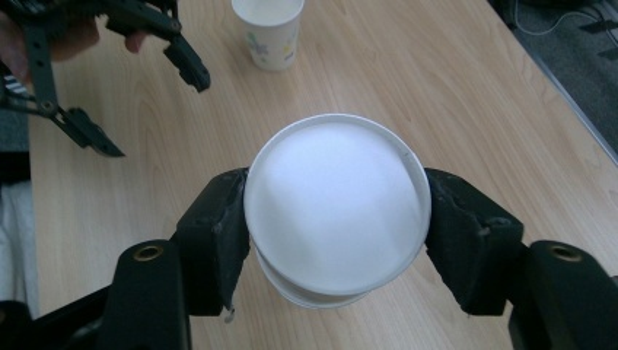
| viewer distance to the surface at x=353, y=139 | 10 cm |
| depth reading for the surface at x=98, y=156 | 34 cm |
| depth of the surface at x=572, y=66 | 128 cm |
| the surface at x=312, y=254 camera distance | 9 cm |
| measured depth of the surface at x=474, y=333 | 28 cm |
| est. distance the surface at x=353, y=139 to the surface at x=515, y=184 | 32 cm |
| the surface at x=471, y=308 distance from viewpoint | 7 cm |
